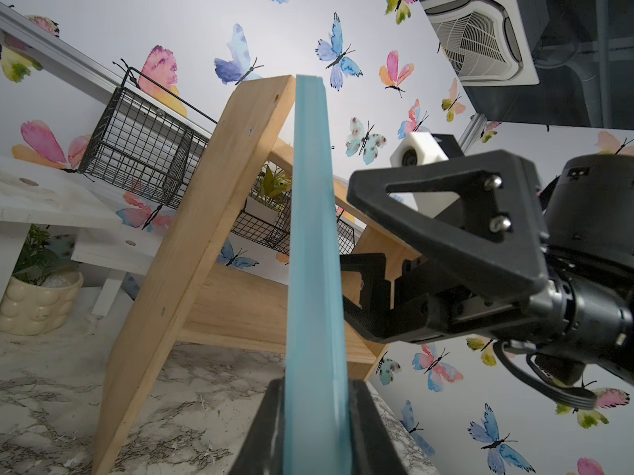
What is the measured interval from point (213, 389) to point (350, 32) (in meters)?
0.789

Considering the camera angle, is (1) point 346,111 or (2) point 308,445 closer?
(2) point 308,445

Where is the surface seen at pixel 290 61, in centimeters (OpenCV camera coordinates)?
(-5.8, -36.0, 58.6)

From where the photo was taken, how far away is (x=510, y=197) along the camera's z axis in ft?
0.349

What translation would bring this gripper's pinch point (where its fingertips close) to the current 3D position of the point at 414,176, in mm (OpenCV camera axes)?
(43, -77, 22)

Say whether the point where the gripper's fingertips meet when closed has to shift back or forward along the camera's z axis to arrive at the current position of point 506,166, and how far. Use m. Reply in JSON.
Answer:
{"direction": "forward", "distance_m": 0.018}

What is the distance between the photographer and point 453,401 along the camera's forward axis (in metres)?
0.740

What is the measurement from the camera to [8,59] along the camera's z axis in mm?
408

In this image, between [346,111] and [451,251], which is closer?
[451,251]

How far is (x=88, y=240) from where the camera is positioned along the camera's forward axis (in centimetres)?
42.2

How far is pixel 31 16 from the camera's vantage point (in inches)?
15.02

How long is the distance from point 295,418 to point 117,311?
0.619 metres

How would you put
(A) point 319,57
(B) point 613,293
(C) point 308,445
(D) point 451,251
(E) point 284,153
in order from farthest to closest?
(A) point 319,57
(E) point 284,153
(B) point 613,293
(D) point 451,251
(C) point 308,445

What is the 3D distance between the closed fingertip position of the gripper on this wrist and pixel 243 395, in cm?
53.0

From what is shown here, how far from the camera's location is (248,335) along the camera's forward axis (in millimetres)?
337

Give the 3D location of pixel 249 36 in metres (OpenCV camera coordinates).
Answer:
(-0.132, -0.369, 0.528)

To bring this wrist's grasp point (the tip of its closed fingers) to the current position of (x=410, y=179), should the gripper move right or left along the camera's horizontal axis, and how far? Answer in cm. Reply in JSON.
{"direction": "right", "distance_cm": 4.1}

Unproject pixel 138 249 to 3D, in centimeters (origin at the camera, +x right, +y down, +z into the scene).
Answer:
(-32.5, 2.1, 48.0)

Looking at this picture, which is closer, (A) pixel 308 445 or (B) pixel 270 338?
(A) pixel 308 445

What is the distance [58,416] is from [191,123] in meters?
0.471

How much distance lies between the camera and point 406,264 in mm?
190

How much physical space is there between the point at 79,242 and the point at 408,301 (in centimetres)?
48.6

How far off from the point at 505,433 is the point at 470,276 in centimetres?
81.0

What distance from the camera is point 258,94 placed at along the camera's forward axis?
0.973 feet

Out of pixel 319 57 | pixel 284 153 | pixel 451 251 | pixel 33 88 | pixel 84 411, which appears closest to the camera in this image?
pixel 451 251

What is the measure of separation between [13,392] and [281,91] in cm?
48.2

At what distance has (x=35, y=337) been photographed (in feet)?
1.296
